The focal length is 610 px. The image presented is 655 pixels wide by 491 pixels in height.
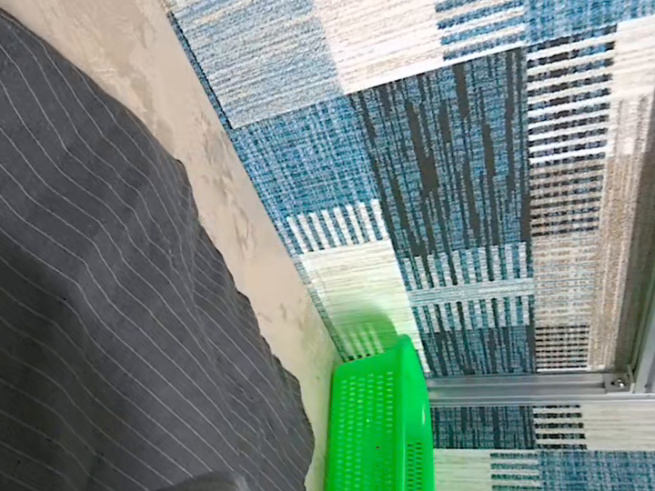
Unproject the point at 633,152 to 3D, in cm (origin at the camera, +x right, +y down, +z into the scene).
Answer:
(26.3, -7.3, 65.1)

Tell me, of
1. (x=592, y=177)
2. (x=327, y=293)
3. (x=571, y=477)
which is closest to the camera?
(x=592, y=177)

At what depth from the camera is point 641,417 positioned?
3.102 ft

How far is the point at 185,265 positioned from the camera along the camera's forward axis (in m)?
0.401

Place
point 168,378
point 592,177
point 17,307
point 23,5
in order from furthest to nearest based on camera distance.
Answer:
point 592,177, point 168,378, point 23,5, point 17,307

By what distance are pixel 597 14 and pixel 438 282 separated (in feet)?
1.159

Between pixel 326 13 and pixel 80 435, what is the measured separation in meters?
0.379

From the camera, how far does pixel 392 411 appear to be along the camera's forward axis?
30.19 inches

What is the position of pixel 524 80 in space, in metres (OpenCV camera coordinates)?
(0.155, -0.126, 0.591)

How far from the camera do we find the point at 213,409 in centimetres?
41.6

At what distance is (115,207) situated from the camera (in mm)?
337

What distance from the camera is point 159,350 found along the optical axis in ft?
1.201

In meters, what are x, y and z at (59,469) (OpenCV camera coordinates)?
(-0.130, 0.102, 0.268)

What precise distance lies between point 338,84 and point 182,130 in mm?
165

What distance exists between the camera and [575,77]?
0.589 m

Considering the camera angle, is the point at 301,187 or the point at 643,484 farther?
the point at 643,484

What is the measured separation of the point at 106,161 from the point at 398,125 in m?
0.349

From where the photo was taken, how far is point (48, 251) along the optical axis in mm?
288

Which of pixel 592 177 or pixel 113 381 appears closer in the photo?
pixel 113 381

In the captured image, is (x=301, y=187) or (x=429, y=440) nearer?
(x=301, y=187)

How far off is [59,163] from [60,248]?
0.138 ft

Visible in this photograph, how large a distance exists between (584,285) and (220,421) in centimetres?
53.8

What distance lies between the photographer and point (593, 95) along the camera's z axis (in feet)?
1.974
